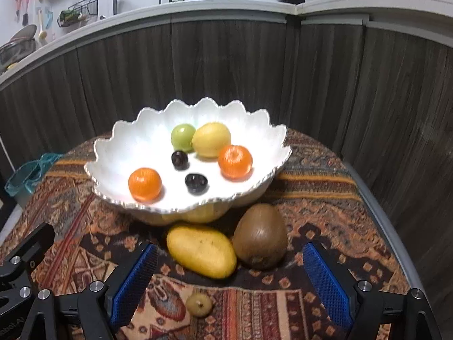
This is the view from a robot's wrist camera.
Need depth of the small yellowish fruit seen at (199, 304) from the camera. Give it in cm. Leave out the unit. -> 15.2
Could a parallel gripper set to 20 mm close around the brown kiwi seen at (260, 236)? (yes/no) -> no
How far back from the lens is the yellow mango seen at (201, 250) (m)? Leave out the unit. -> 0.183
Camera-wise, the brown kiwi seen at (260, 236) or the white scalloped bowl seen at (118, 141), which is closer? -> brown kiwi
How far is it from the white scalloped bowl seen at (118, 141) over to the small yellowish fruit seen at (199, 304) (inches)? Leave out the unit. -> 11.1
